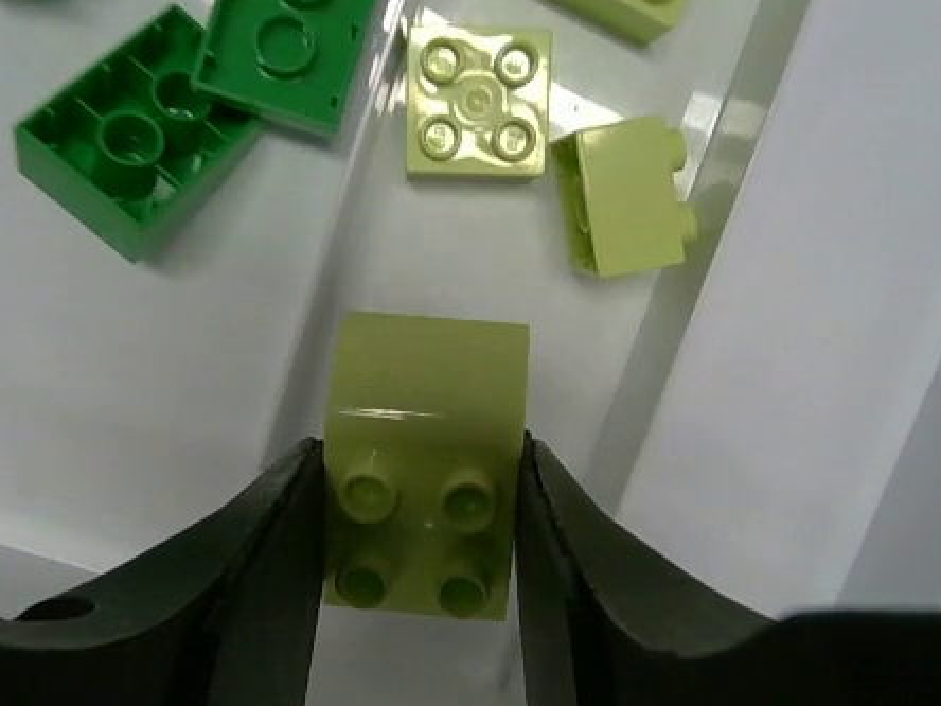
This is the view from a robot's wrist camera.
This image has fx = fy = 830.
Measured horizontally, which is nearer the right border of the photo: the pale yellow-green lego near (x=480, y=83) or the dark green lego near (x=130, y=151)?
=> the pale yellow-green lego
In a horizontally flipped copy of this photo, which side would the pale yellow-green lego near (x=480, y=83) be on compared with the dark green lego near (x=130, y=151), right or left?
=> left
